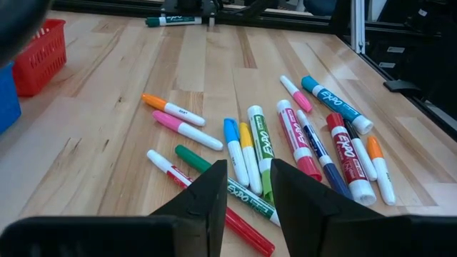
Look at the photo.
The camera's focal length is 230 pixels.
The left/right gap between the gripper fingers and the pink marker seen at (300, 99) measures 8cm to the right.
For alignment with the green Expo marker seen at (262, 143), the direction of travel is right.
The end-effector-frame vertical offset from the gripper line to the red basket seen at (40, 61) comes out to 4cm up.
To reach the red basket seen at (40, 61), the hand has to go left.
The green Expo marker seen at (262, 143) lies ahead of the gripper tips, along the gripper axis, by 11cm.
The yellow marker seen at (245, 135) lies roughly 13cm from the fingertips.
Depth-wise, along the approach, the red basket seen at (40, 61) lies in front of the fingers by 18cm.
